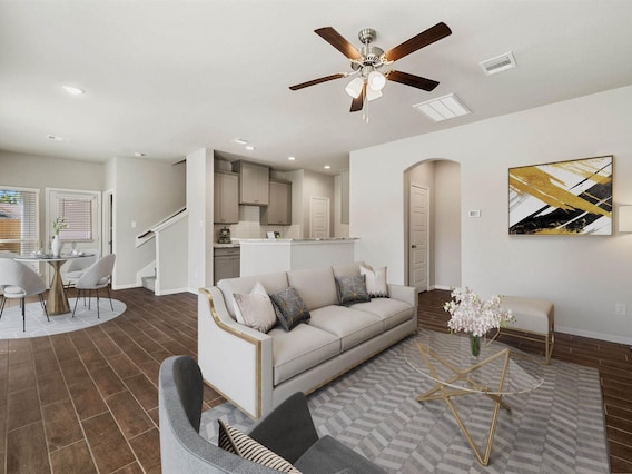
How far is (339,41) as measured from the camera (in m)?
1.85

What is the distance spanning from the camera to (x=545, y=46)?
2431mm

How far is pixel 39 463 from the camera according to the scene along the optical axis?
1631 mm

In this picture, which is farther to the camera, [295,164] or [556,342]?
[295,164]

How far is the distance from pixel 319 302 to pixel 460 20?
260 centimetres

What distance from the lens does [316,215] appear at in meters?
7.69

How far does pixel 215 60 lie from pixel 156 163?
478 cm

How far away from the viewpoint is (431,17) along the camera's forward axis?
6.93 ft

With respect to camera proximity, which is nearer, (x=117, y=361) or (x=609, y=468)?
(x=609, y=468)

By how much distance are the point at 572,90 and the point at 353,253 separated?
376 centimetres

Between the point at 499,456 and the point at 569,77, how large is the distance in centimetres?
342

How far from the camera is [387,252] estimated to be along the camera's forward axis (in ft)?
17.1

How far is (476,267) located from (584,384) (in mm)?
1960

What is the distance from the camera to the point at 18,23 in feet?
7.30

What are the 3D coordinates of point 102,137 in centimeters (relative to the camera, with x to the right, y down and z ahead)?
(-342, -160, 486)

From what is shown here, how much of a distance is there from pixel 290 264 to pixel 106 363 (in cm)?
250

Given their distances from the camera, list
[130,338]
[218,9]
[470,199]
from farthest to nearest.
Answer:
[470,199] → [130,338] → [218,9]

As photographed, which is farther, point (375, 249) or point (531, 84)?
point (375, 249)

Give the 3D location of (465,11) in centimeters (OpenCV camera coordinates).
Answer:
(104, -157, 206)

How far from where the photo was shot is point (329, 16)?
2.12 m

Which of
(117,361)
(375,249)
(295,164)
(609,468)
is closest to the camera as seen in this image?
(609,468)

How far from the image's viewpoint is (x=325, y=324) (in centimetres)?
255

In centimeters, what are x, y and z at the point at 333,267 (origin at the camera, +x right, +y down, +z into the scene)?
(20, 35, 340)
